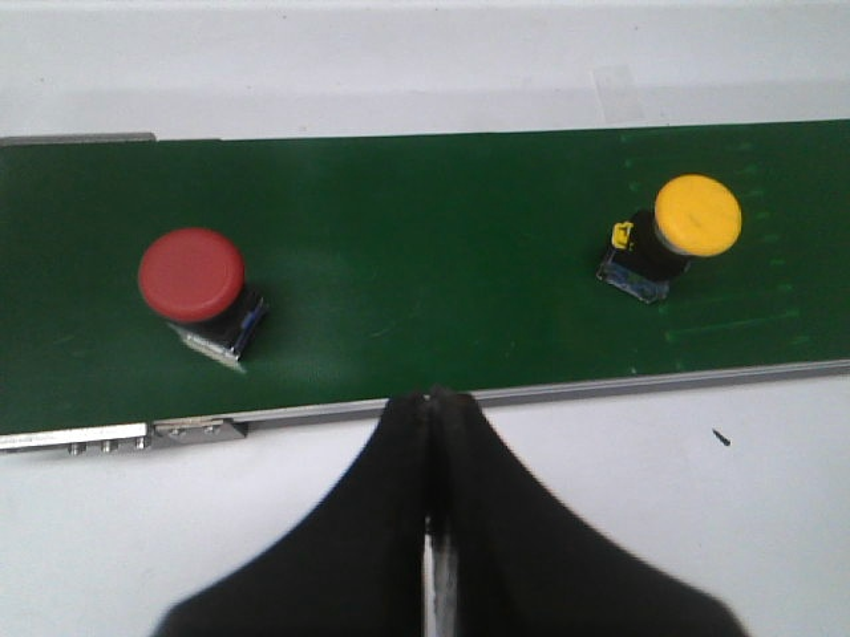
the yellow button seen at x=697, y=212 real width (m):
0.04
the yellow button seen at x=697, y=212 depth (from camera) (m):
0.29
